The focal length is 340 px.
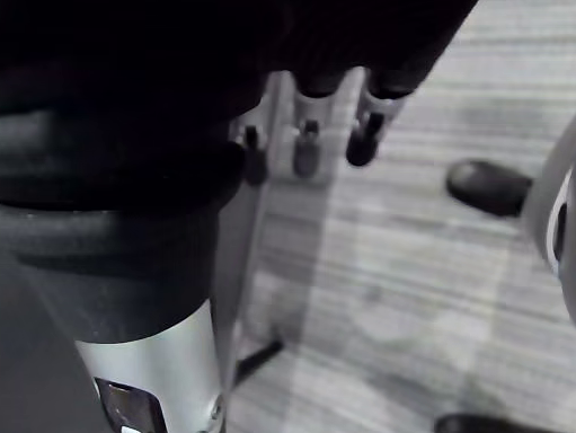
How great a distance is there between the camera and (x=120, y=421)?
0.076 m

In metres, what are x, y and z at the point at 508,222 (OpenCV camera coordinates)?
(0.337, 0.009, 0.530)

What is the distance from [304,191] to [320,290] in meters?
0.196

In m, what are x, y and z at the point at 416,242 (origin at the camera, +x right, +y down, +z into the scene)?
(0.218, 0.045, 0.587)

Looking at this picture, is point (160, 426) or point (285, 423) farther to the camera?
point (285, 423)

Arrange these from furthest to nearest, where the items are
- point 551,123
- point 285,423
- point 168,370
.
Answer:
point 285,423
point 551,123
point 168,370

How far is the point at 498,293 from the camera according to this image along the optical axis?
1.748ft

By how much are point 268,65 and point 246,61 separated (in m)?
0.010

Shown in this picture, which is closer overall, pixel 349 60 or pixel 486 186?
pixel 349 60

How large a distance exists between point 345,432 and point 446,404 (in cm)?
19.1

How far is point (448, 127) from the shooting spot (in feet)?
1.868

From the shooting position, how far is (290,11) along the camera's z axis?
6.2cm

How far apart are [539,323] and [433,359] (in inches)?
6.42

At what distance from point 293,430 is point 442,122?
2.089ft

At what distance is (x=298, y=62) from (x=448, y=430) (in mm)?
661

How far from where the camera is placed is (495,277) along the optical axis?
536 millimetres

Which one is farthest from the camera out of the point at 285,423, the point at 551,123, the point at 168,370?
the point at 285,423

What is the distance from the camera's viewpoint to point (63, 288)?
0.205ft

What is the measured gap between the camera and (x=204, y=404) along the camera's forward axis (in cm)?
9.0

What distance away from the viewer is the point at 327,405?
651mm

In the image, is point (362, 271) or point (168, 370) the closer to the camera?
point (168, 370)

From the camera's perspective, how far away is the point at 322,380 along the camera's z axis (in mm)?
656

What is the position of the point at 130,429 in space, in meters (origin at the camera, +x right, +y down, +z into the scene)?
(-0.036, 0.048, 0.077)
